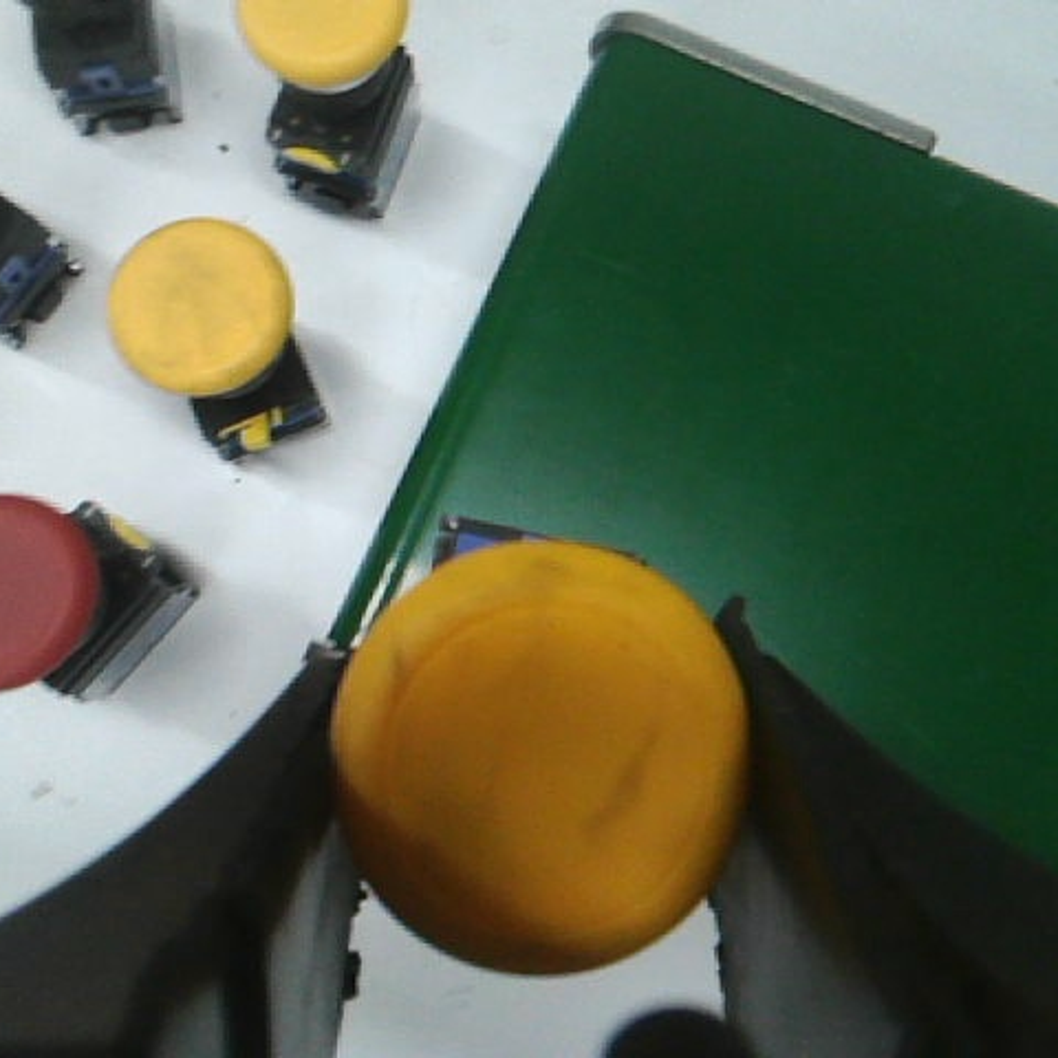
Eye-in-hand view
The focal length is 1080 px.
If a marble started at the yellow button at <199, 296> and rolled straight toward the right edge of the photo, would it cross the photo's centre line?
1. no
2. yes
2
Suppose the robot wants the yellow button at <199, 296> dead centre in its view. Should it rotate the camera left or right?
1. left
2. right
1
